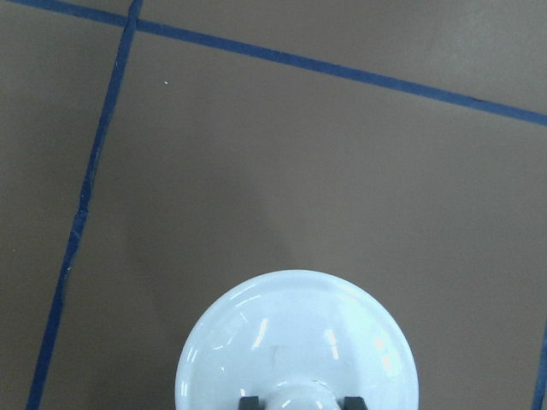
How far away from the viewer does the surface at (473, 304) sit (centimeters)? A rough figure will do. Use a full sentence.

The surface at (473, 304) is at a depth of 33cm.

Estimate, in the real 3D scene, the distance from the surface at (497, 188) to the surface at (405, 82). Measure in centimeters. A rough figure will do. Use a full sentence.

Going straight from the surface at (497, 188) to the surface at (405, 82) covers 12cm.

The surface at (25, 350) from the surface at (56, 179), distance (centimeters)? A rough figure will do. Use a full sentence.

In the real scene, the surface at (25, 350) and the surface at (56, 179) are separated by 14cm, point to point.

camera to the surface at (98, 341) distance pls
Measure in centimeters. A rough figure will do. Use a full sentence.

From the lens, the surface at (98, 341) is about 31cm away.

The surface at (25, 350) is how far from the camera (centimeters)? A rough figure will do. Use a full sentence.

The distance between the lens and the surface at (25, 350) is 31cm.

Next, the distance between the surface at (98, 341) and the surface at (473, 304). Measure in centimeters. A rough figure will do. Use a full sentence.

The direct distance between the surface at (98, 341) and the surface at (473, 304) works out to 30cm.

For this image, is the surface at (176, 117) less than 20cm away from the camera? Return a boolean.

False

